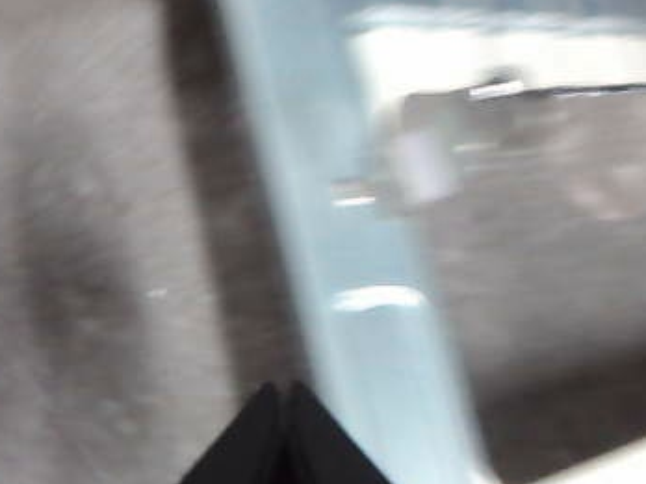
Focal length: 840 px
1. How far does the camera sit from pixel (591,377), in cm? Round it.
~26 cm
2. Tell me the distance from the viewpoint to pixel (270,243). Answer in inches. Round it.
~8 in
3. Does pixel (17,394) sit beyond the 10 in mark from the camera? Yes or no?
no
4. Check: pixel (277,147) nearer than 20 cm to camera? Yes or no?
yes
